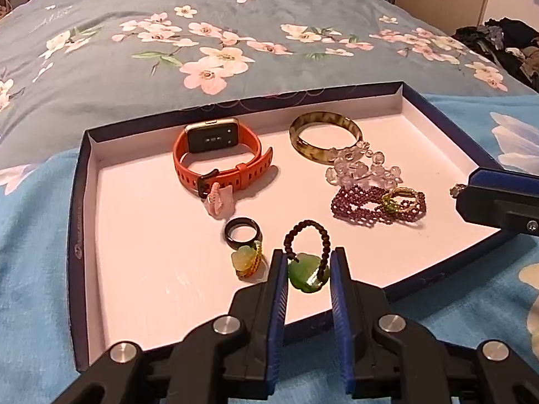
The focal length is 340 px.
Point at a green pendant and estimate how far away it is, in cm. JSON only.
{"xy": [304, 279], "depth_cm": 12.0}
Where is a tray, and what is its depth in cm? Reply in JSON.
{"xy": [150, 269], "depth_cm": 17.9}
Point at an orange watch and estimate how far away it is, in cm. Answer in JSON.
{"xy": [206, 136], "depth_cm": 25.2}
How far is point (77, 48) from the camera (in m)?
0.503
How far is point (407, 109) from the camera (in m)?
0.329
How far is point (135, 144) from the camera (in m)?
0.244
